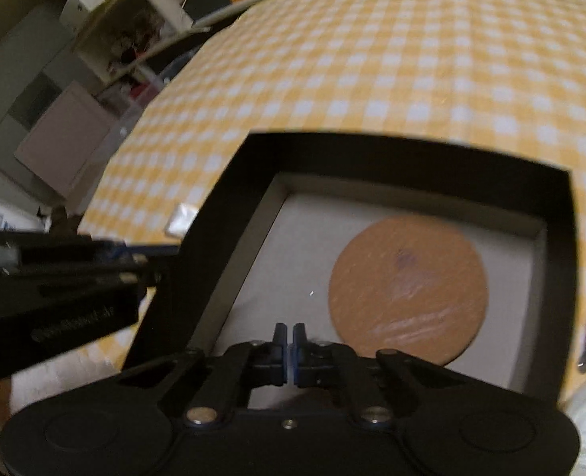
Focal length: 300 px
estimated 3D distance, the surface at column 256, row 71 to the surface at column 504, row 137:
0.312 m
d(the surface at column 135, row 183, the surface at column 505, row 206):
0.408 m
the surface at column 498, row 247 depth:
0.152 m
